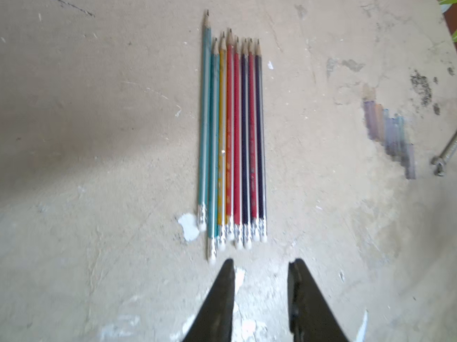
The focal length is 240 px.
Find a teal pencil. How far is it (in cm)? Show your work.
Position in the image: (204, 145)
Edges: (201, 231), (208, 12)
Span in pixels = sqrt((208 - 201)^2 + (231 - 12)^2) = 219 px
True span: about 19.0 cm
Distance from the camera = focal length * true span / span in pixels = 240 * 19.0 / 219 = 20.8 cm
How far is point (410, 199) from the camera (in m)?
0.33
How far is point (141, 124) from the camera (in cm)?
19.1
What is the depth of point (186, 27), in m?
0.22
